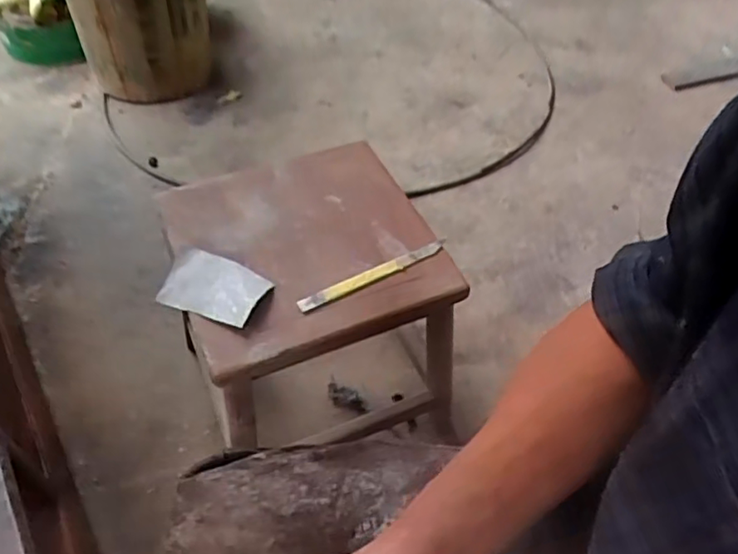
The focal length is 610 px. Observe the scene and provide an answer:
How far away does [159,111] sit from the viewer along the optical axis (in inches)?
59.07

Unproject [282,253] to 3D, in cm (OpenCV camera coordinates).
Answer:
(-9.5, -2.6, 67.2)

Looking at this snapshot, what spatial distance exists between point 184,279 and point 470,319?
1.690 feet

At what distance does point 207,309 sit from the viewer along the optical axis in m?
0.622

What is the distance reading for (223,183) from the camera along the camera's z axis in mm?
750

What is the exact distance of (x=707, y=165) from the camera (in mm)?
305

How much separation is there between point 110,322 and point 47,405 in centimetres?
17.9

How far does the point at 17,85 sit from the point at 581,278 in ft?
5.091

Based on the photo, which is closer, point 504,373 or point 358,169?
point 358,169

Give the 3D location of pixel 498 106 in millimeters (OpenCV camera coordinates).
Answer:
(284, -374, 1345)

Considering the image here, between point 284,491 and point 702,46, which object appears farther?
point 702,46

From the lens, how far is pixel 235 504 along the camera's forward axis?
1.600 feet

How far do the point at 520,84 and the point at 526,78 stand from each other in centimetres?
1.7

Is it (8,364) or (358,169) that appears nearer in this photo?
(358,169)

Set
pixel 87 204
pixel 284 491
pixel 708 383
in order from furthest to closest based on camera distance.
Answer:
pixel 87 204
pixel 284 491
pixel 708 383

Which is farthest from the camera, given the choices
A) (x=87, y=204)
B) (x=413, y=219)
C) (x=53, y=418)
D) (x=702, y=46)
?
(x=702, y=46)

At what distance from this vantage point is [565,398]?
1.253 feet

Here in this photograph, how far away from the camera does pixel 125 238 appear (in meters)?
1.154

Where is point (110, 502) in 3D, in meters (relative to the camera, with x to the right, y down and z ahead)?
(-0.341, 0.297, 0.808)

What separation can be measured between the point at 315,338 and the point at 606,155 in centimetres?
92.8

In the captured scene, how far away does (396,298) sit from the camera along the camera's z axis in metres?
0.629

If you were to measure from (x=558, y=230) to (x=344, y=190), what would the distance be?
548mm

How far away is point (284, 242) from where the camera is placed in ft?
2.253
